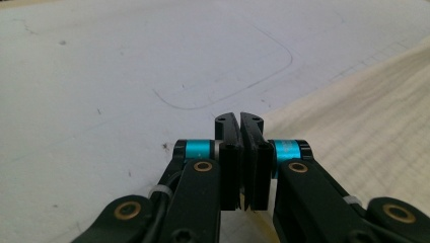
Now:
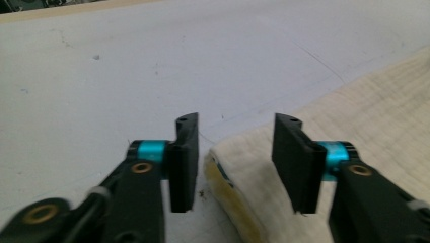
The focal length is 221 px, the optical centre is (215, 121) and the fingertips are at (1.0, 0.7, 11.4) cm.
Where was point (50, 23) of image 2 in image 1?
[11, 14]
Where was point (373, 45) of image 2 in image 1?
[318, 22]
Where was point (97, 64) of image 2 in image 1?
[64, 48]
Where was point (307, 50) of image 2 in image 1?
[260, 28]
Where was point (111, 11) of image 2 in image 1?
[73, 1]
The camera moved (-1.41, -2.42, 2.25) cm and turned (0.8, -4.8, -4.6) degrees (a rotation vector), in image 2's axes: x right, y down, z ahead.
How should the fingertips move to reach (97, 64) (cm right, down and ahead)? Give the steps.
In image 1: (64, 48)
Lens distortion: small
Corrected for the turn = (64, 48) rotated by (-0.8, 4.8, 4.6) degrees = (96, 44)
Shift in y = 44 − 64 = -20 px
Pixels from centre = 44 − 121 = -77 px
Depth = (focal length × move down − pixels from centre × move ahead) / shift = (221 × (-2.42) − (-77) × 2.25) / (-20) = (-534.82 − (-173.25)) / (-20) = -361.57 / (-20) = 18.1 cm
Right of the camera = (x − centre x) × depth / focal length = (97 − 215) × 18.1 / 221 = -9.7 cm
Down from the camera = (y − centre y) × depth / focal length = (64 − 121) × 18.1 / 221 = -4.7 cm
Offset = (right, down, depth) − fingertips = (-9.7, -4.7, 18.1) − (1.0, 0.7, 11.4) = (-10.7, -5.4, 6.7) cm
Between the fingers? no
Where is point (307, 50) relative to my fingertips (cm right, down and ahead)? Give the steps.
In image 1: (260, 28)
Lens distortion: small
Corrected for the turn = (260, 28) rotated by (-0.8, 4.8, 4.6) degrees = (287, 34)
Shift in x = 287 − 307 = -20 px
Pixels from centre = 287 − 215 = 72 px
Depth = (focal length × move right − pixels from centre × move ahead) / shift = (221 × (-1.41) − 72 × 2.25) / (-20) = (-311.61 − 162) / (-20) = -473.61 / (-20) = 23.7 cm
Right of the camera ≈ 10.0 cm
Down from the camera ≈ -7.7 cm
Offset = (right, down, depth) − fingertips = (10.0, -7.7, 23.7) − (1.0, 0.7, 11.4) = (9.0, -8.4, 12.3) cm
Between the fingers? no
